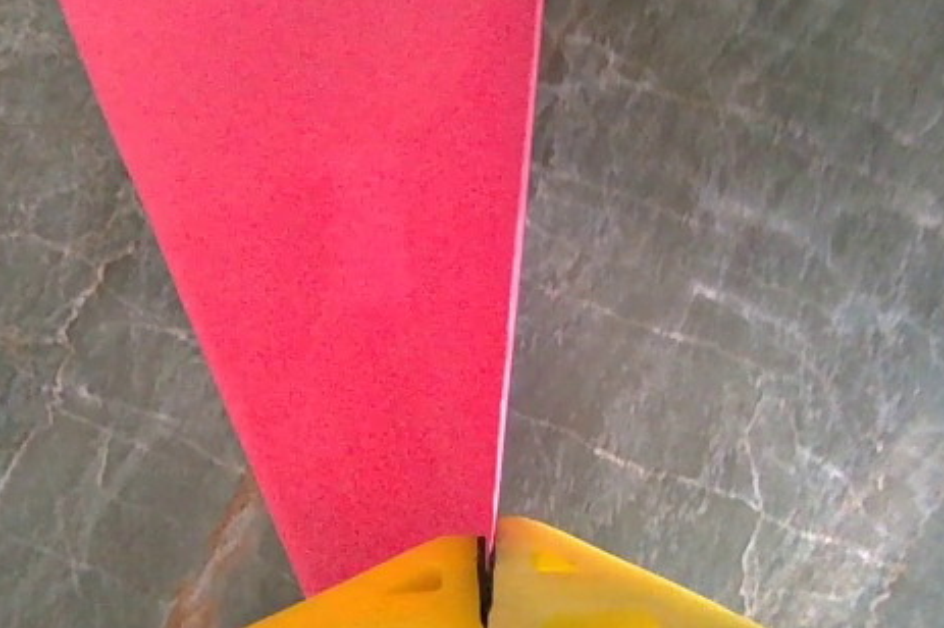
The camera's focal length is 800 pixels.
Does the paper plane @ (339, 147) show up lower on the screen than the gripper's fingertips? no
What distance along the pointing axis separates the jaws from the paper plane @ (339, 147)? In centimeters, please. 3.9
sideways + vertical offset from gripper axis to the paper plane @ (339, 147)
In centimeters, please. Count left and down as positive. +2.3, -3.9
